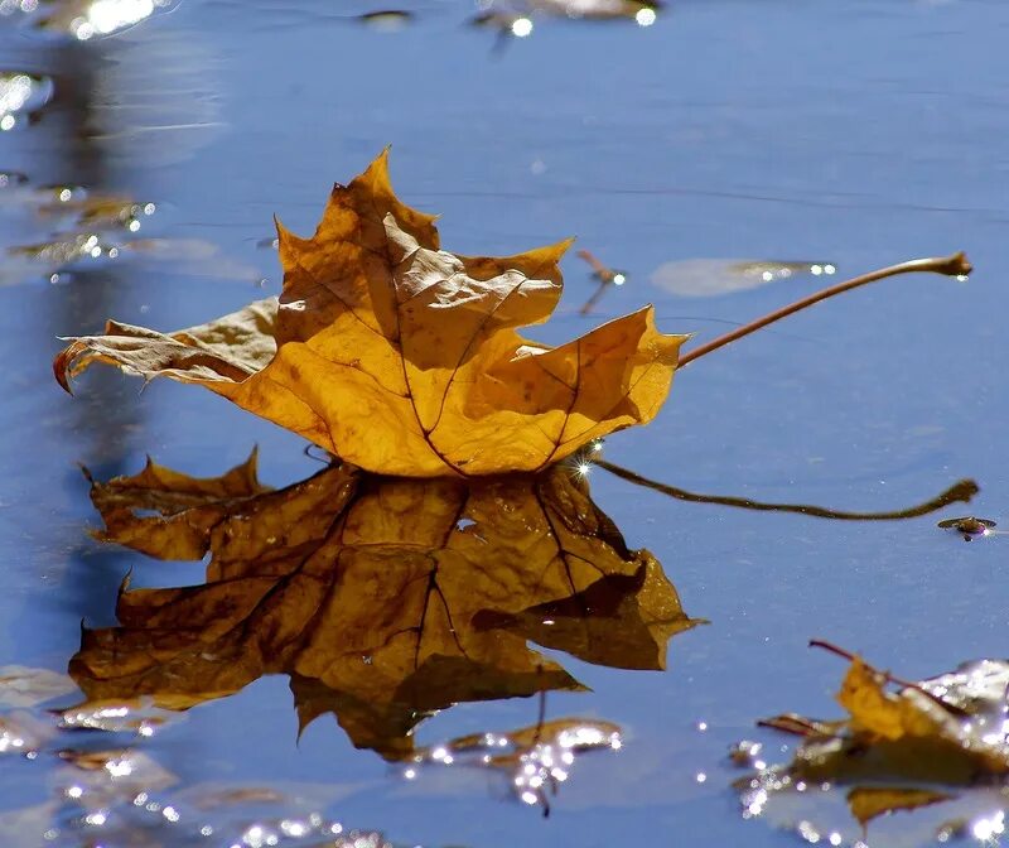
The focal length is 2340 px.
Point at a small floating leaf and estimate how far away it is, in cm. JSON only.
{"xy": [730, 274], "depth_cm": 50.6}
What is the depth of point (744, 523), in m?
0.402
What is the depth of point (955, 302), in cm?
48.7
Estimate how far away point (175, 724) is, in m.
0.350
